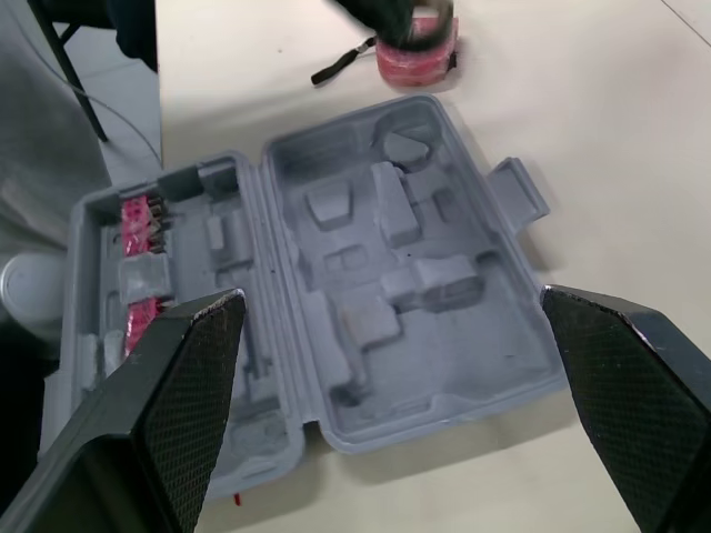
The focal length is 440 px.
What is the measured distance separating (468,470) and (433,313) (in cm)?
7.8

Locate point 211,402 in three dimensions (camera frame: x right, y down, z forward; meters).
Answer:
(-0.027, 0.024, 0.078)

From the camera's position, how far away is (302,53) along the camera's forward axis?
0.364m

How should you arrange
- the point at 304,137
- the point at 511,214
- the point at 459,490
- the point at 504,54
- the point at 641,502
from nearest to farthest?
the point at 641,502 < the point at 459,490 < the point at 511,214 < the point at 304,137 < the point at 504,54

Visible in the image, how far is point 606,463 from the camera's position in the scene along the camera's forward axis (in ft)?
0.257

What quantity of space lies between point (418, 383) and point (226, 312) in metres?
0.150

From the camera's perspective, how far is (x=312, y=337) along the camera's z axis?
9.06 inches

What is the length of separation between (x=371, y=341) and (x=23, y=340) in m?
0.274

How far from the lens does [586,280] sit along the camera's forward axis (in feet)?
0.785

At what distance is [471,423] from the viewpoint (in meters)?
0.207

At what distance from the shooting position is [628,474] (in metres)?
0.071

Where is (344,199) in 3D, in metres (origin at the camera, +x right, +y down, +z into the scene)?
(-0.010, -0.043, 0.280)

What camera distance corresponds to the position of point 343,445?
19.4cm

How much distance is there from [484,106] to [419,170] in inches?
3.11

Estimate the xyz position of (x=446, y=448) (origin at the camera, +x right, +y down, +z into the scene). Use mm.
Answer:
(41, 85, 203)

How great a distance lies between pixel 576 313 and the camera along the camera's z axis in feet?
0.288

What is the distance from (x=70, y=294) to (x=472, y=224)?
0.246m

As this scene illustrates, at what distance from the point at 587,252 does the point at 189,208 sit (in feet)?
0.814

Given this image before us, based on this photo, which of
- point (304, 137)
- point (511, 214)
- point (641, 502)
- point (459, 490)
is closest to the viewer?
point (641, 502)

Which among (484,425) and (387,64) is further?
(387,64)

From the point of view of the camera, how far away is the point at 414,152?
28.5 centimetres

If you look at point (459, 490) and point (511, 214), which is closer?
point (459, 490)

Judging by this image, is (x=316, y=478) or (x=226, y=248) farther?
(x=226, y=248)
